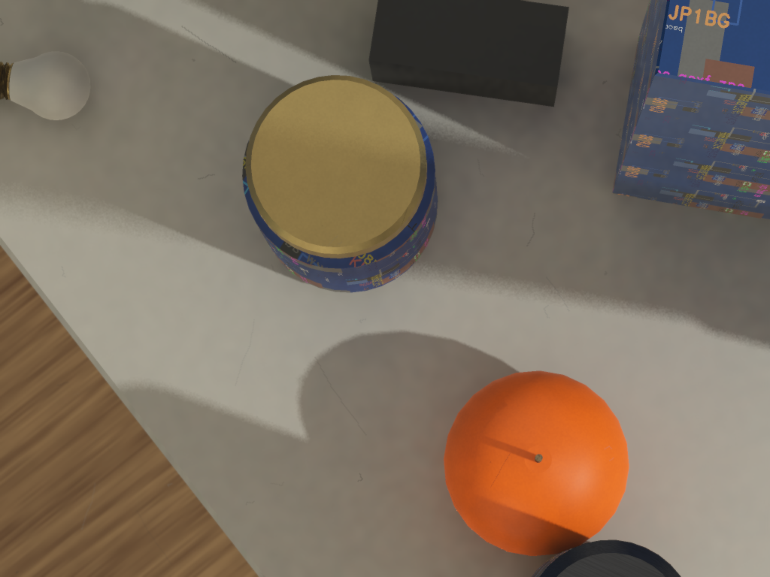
The true width of the jar at (341,182) is 2.5 inches.
The photo places the block at (471,47) at a depth of 36.1 inches.
In camera coordinates, the jar at (341,182) has a depth of 33.6 inches.
